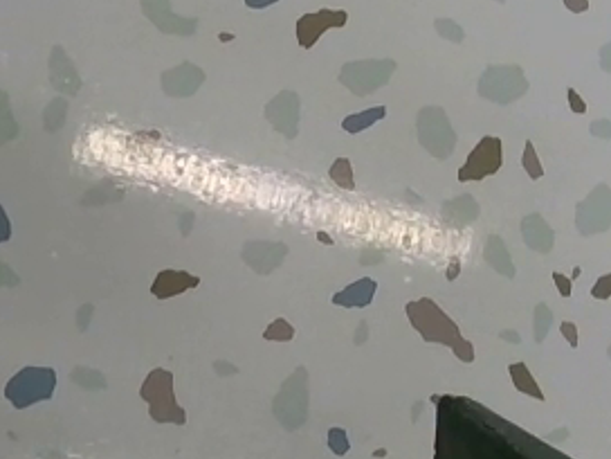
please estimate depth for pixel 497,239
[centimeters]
31.3 cm

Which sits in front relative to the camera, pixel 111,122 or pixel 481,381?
Pixel 111,122

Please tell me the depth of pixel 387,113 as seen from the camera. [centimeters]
29.9 cm

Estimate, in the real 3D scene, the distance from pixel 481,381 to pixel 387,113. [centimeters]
9.8 cm

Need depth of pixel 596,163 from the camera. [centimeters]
32.7 cm

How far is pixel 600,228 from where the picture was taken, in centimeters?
32.7 cm

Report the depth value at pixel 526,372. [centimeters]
31.6 cm

